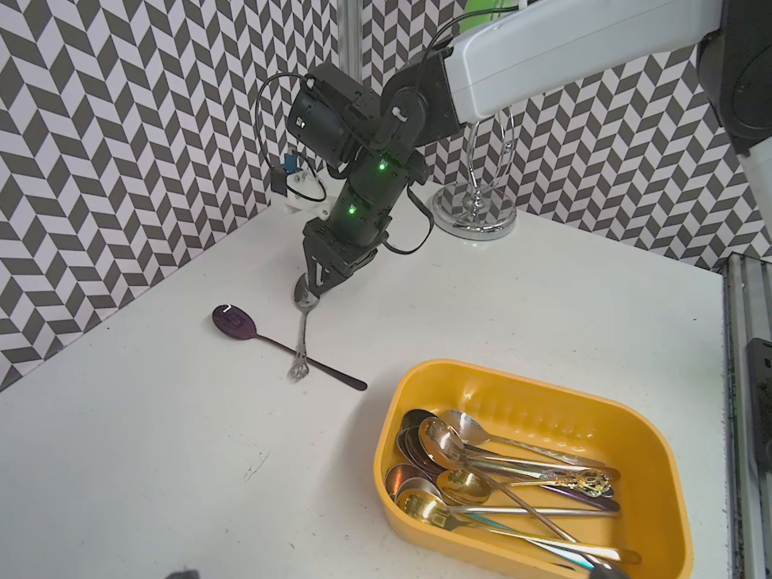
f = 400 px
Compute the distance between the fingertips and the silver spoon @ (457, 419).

Roughly 32.7 cm

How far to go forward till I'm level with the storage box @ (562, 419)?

Roughly 27.0 cm

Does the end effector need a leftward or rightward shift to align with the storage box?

Right

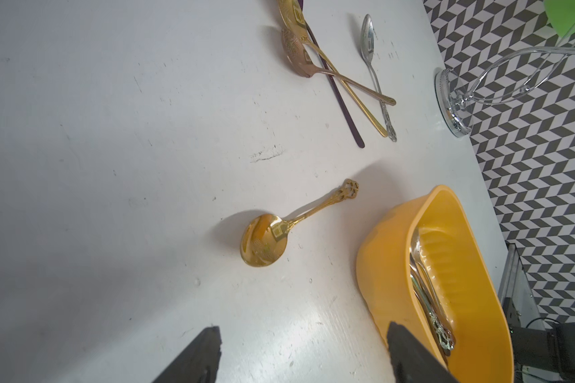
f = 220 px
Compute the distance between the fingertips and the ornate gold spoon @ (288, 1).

Roughly 29.5 cm

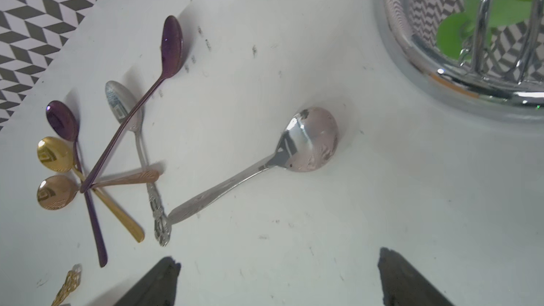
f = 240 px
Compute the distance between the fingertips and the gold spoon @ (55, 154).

Roughly 33.1 cm

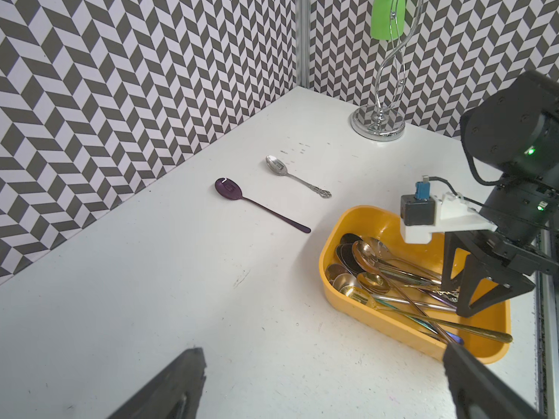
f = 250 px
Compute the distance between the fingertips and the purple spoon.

Roughly 44.5 cm

